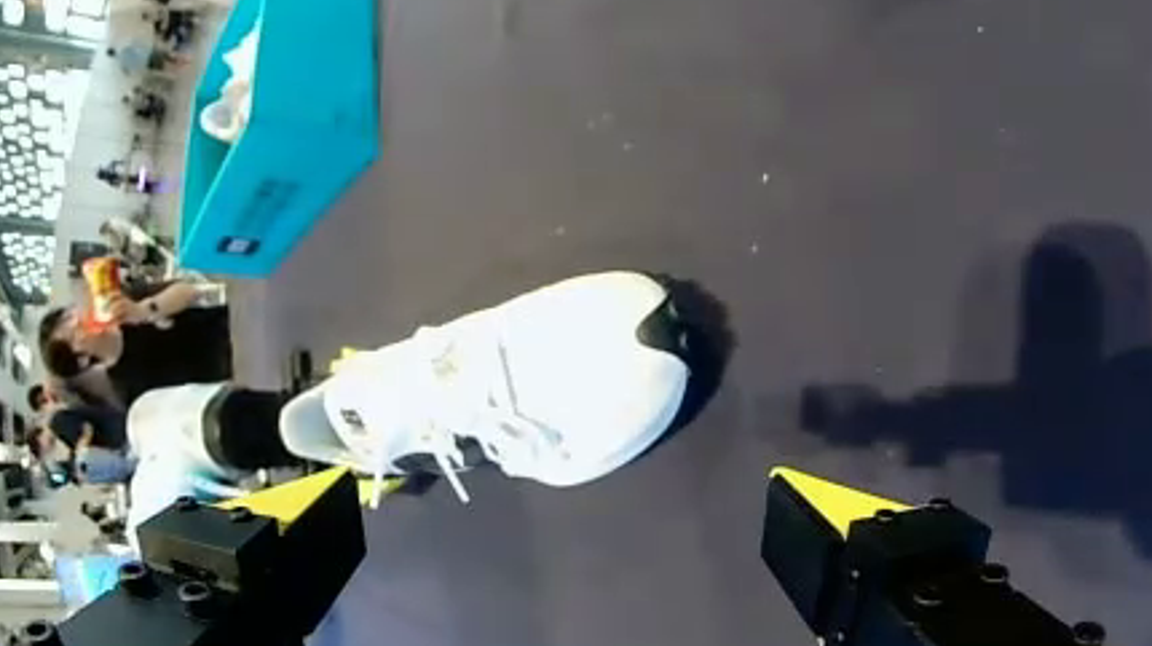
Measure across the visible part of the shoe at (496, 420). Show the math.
Physical size ~ 9.1 cm
Edge pixels: (462, 316), (516, 479)
Size in the image = sqrt((516 - 462)**2 + (479 - 316)**2) = 172 px
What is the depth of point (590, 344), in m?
0.247
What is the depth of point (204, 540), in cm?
6.2
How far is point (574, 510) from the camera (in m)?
0.325
